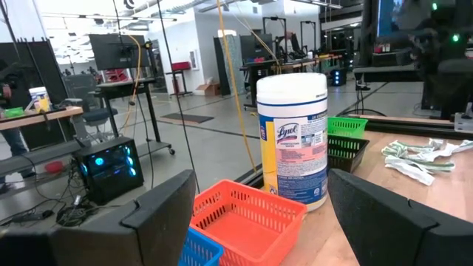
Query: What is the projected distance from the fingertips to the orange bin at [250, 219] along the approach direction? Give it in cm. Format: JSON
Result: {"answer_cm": 21.2}
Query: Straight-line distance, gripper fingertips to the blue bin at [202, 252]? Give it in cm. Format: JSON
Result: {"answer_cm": 20.2}
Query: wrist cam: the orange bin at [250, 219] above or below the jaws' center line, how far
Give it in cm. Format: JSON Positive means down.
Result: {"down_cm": 19.6}
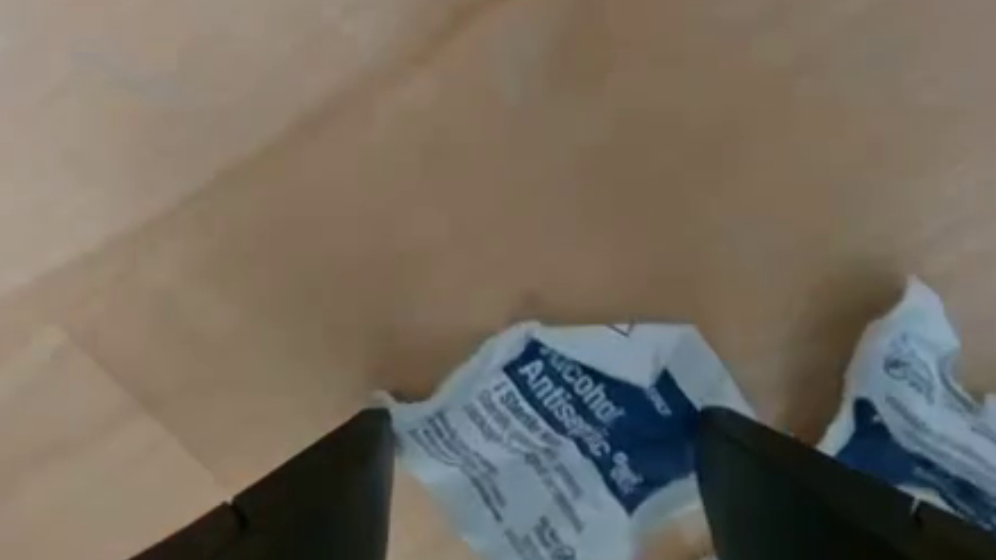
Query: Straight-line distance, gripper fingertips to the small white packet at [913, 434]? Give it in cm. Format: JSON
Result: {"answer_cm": 5.3}
